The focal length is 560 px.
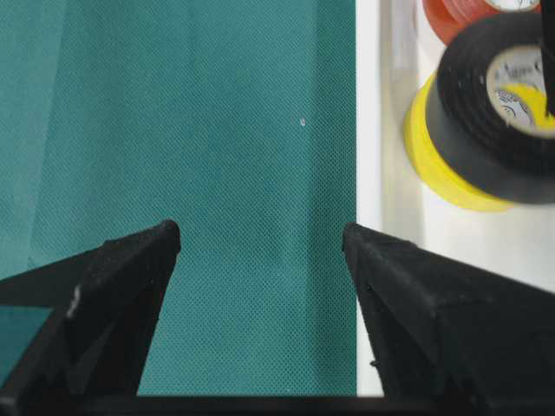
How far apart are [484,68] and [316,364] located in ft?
0.448

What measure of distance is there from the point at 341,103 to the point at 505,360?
0.678ft

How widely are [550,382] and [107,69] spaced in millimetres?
239

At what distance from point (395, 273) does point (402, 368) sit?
22mm

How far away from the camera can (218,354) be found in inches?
9.49

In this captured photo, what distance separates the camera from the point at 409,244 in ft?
0.419

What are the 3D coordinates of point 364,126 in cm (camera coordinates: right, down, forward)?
(3.6, -3.5, 22.5)

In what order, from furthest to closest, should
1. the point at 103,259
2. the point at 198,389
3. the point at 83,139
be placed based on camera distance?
1. the point at 83,139
2. the point at 198,389
3. the point at 103,259

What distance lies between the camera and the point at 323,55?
27.6cm

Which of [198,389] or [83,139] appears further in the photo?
[83,139]

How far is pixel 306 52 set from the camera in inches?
10.87

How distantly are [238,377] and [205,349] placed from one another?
0.018m

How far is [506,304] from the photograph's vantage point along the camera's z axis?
0.294 ft

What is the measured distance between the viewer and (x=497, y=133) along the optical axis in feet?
0.654

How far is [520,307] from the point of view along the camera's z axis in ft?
0.289

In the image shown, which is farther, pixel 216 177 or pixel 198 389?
pixel 216 177

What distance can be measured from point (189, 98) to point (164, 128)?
0.019m

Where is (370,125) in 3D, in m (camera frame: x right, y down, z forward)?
(0.039, -0.036, 0.225)

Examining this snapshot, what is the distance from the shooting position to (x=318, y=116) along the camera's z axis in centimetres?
26.9

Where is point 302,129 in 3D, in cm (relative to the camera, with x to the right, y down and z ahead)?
(1.3, -4.1, 26.7)

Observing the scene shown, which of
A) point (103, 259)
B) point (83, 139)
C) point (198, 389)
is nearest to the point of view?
point (103, 259)

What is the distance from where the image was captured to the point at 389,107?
0.271 metres

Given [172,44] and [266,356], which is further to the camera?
[172,44]
